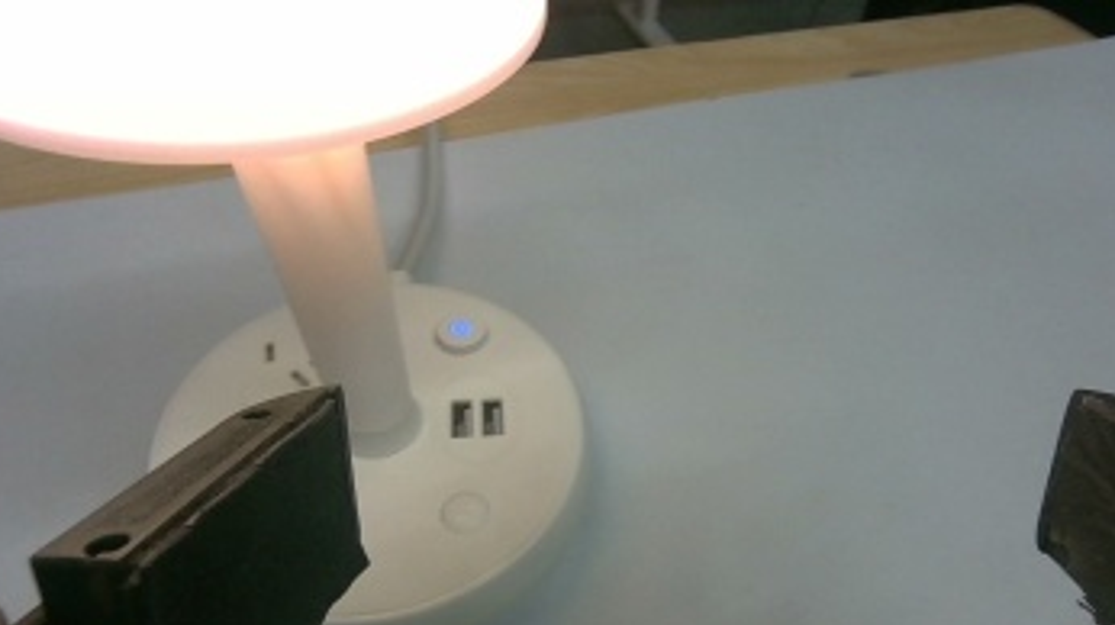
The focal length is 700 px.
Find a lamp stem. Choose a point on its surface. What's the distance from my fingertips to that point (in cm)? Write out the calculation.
Where the fingertips would meet: pixel (691, 433), depth ≈ 11.4 cm
Lamp stem: pixel (310, 194), depth ≈ 12.5 cm
Forward = object depth - fingertip depth = 12.5 - 11.4 = 1.1 cm
Right of the fingertips ≈ -6.7 cm
Down from the fingertips ≈ -4.2 cm
Total distance = √(forward² + right² + down²) = √(1.1² + (-6.7)² + (-4.2)²) = 8.0 cm
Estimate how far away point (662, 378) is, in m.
0.26
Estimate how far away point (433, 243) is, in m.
0.29
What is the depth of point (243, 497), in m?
0.07
